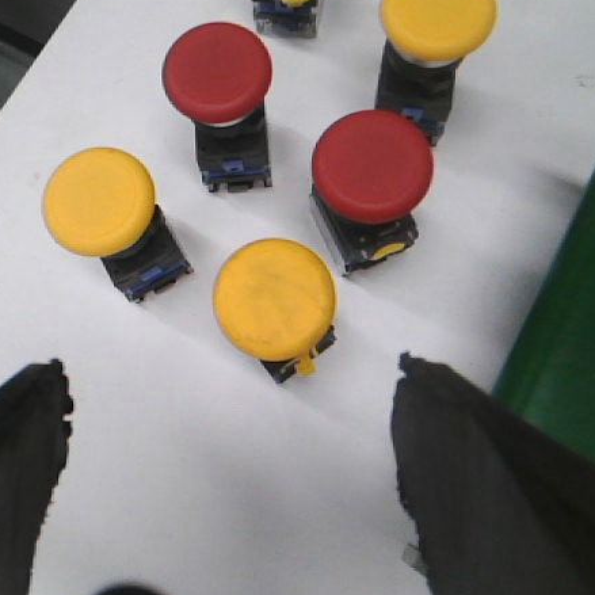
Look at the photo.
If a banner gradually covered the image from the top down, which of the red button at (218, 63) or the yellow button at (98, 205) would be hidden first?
The red button.
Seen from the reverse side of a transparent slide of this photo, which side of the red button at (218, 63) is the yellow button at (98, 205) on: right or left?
Right.
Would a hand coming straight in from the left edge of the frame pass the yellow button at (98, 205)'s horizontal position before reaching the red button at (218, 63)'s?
Yes.
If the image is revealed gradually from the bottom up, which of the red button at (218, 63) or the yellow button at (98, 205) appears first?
The yellow button.
